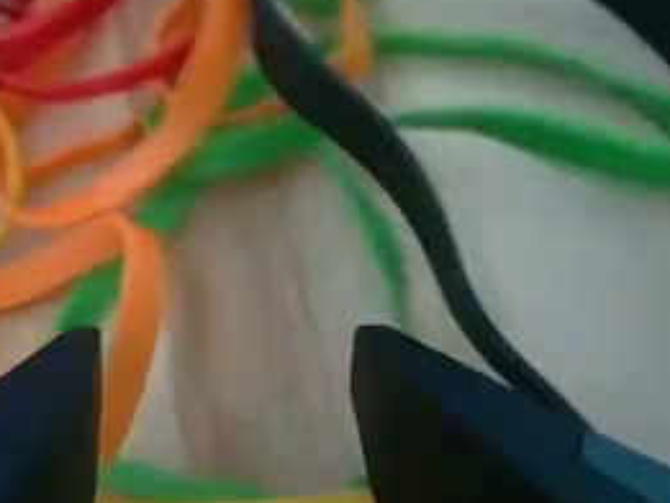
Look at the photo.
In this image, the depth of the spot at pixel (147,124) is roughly 12.8 cm.
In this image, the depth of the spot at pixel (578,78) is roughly 12.1 cm.
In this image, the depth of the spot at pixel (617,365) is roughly 11.2 cm.
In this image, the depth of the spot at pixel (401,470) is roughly 9.4 cm.
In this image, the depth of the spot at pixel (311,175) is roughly 12.6 cm.
